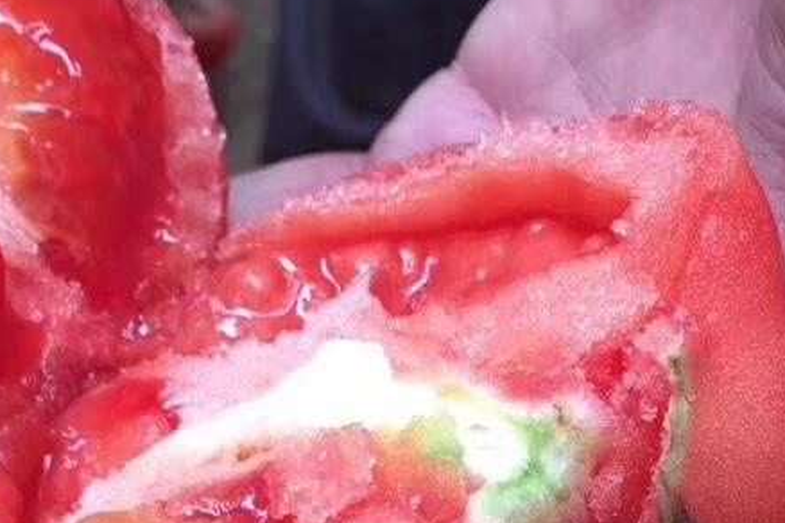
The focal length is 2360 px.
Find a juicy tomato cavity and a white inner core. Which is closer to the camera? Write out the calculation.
Juicy tomato cavity: at (52, 81), depth: about 23.4 cm
White inner core: at (343, 407), depth: about 21.0 cm
Compare the depths: 21.0 < 23.4
Closer to the camera: white inner core
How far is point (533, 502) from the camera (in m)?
0.201
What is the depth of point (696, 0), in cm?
27.3
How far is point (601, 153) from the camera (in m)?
0.217
